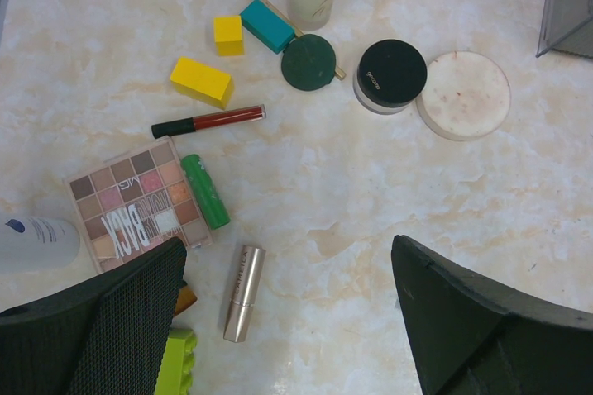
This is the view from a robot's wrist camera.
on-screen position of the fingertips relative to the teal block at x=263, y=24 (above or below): below
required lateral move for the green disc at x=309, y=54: right
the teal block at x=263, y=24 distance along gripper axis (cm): 26
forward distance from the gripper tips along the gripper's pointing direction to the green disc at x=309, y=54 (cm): 24
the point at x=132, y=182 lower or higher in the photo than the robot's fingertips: higher
